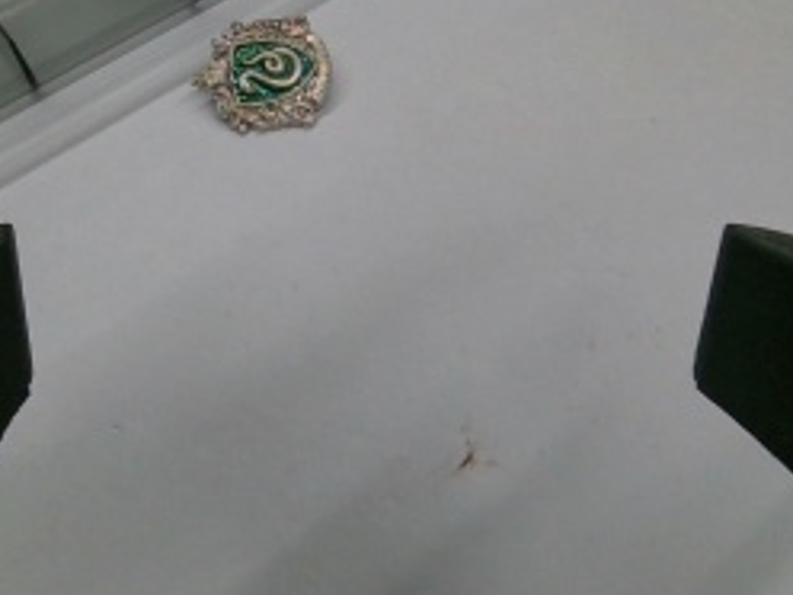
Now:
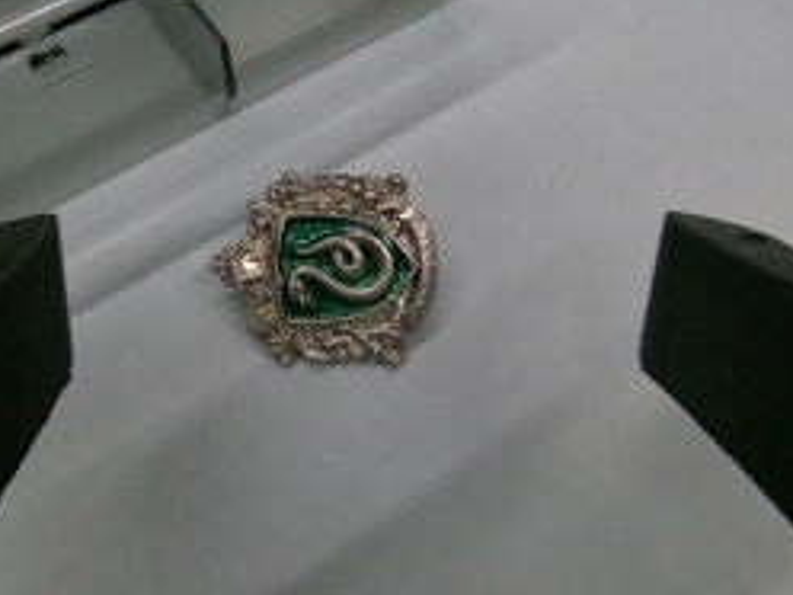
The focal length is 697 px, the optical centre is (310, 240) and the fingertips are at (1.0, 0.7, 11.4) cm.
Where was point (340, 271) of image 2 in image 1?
[270, 72]
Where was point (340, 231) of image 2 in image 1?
[268, 49]
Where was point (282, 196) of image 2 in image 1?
[232, 34]
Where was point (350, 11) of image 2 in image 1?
out of view
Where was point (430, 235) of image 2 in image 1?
[325, 49]
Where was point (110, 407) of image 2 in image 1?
[137, 172]
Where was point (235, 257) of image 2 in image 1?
[206, 73]
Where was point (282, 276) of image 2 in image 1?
[236, 79]
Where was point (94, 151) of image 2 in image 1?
[115, 29]
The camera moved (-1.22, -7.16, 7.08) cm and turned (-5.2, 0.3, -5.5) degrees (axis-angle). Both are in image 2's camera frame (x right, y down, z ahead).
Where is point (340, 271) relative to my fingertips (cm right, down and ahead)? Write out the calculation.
In image 1: (270, 72)
Lens distortion: small
Corrected for the turn = (270, 72) rotated by (5.2, -0.3, 5.5) degrees = (285, 0)
Shift in y = 0 - 271 = -271 px
Pixels from centre = 0 - 240 = -240 px
Depth = (focal length · move down - pixels from centre · move ahead) / shift = (697 · (-7.16) - (-240) · 7.08) / (-271) = (-4990.52 - (-1699.2)) / (-271) = -3291.32 / (-271) = 12.1 cm
Right of the camera = (x - centre x) · depth / focal length = (340 - 310) · 12.1 / 697 = 0.5 cm
Down from the camera = (y - centre y) · depth / focal length = (271 - 240) · 12.1 / 697 = 0.5 cm
Offset = (right, down, depth) - fingertips = (0.5, 0.5, 12.1) - (1.0, 0.7, 11.4) = (-0.5, -0.2, 0.7) cm
Is that point where the fingertips would close? maybe
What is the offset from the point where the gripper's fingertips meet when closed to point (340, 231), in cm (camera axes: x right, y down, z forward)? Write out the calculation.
In image 1: (268, 49)
Lens distortion: small
Corrected for the turn = (268, 49) rotated by (5.2, -0.3, 5.5) degrees = (285, -24)
Shift in y = -24 - 231 = -255 px
Pixels from centre = -24 - 240 = -264 px
Depth = (focal length · move down - pixels from centre · move ahead) / shift = (697 · (-7.16) - (-264) · 7.08) / (-255) = (-4990.52 - (-1869.12)) / (-255) = -3121.4 / (-255) = 12.2 cm
Right of the camera = (x - centre x) · depth / focal length = (340 - 310) · 12.2 / 697 = 0.5 cm
Down from the camera = (y - centre y) · depth / focal length = (231 - 240) · 12.2 / 697 = -0.2 cm
Offset = (right, down, depth) - fingertips = (0.5, -0.2, 12.2) - (1.0, 0.7, 11.4) = (-0.5, -0.9, 0.8) cm
Is that point where the fingertips would close? maybe
